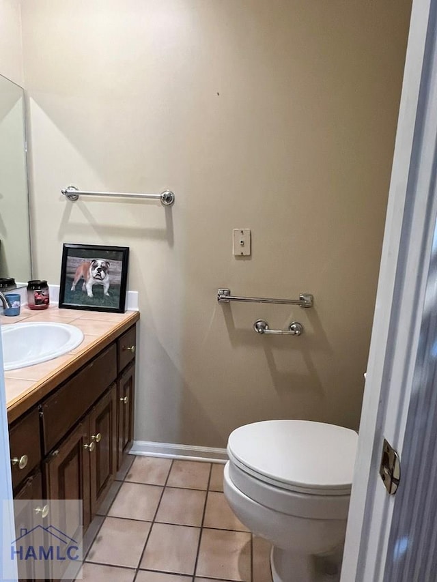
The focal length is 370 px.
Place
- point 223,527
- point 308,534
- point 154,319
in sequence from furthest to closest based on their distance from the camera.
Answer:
point 154,319
point 223,527
point 308,534

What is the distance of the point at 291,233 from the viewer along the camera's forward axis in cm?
171

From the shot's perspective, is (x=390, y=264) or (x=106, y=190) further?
(x=106, y=190)

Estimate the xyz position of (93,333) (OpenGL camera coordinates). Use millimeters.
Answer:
(-488, -168, -1438)

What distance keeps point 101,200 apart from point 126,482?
1359 mm

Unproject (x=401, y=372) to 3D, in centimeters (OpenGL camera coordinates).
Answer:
(24, -11, -49)

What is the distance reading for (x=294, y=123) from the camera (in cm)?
164

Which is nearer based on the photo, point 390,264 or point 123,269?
point 390,264

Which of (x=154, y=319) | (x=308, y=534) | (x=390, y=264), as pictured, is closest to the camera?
(x=390, y=264)

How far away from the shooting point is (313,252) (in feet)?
5.62

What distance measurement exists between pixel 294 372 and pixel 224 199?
0.90 metres

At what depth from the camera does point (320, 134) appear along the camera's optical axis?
163 centimetres

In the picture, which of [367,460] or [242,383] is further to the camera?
[242,383]

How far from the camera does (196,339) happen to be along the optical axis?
1.84m

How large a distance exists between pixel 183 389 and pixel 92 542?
72 centimetres

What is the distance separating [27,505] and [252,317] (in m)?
1.14

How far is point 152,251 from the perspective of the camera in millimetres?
1788

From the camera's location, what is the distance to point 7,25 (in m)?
1.59

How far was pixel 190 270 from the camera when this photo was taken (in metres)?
1.79

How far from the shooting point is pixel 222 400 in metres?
1.88

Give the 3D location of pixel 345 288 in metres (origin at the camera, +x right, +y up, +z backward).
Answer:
(0.59, 0.01, -1.72)

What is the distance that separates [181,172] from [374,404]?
56.2 inches

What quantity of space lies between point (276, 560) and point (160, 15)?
7.32 feet
